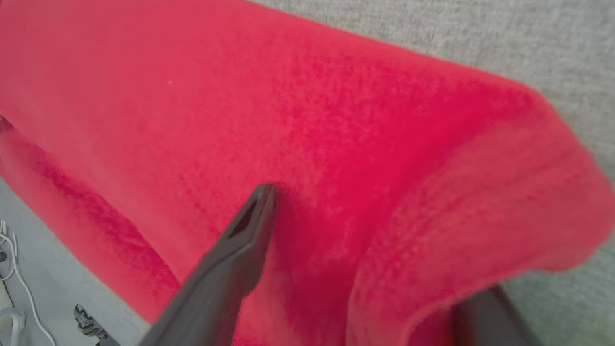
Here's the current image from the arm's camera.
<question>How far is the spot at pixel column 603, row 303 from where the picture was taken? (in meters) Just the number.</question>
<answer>0.073</answer>
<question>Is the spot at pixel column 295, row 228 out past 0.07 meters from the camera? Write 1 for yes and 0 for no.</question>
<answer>1</answer>
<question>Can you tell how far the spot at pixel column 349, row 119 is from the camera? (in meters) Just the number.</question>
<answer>0.097</answer>
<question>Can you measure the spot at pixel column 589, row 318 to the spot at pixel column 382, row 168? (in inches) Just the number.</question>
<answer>2.4</answer>
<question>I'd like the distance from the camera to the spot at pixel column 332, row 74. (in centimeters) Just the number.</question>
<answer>9.9</answer>
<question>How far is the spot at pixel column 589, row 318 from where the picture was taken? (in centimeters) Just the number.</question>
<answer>7.4</answer>
